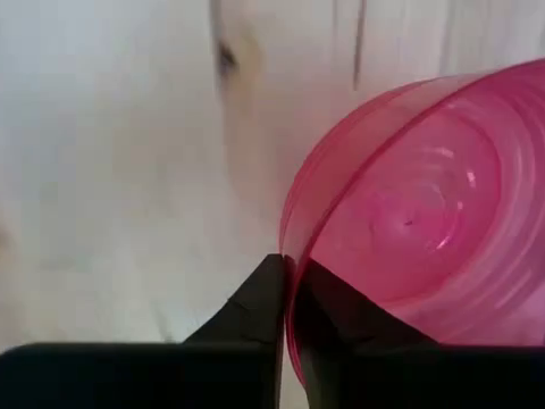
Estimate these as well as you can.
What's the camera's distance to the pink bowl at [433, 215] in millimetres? It's roughly 152 mm from the lens.
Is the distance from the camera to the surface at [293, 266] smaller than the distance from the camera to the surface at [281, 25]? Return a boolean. true
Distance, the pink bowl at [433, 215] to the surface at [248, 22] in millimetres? The distance is about 108 mm.
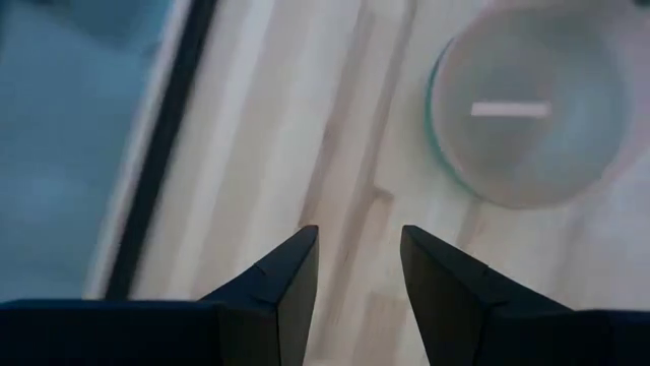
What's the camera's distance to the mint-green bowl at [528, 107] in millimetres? It's roughly 330 mm from the lens.
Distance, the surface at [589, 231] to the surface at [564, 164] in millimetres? The distance is about 72 mm.
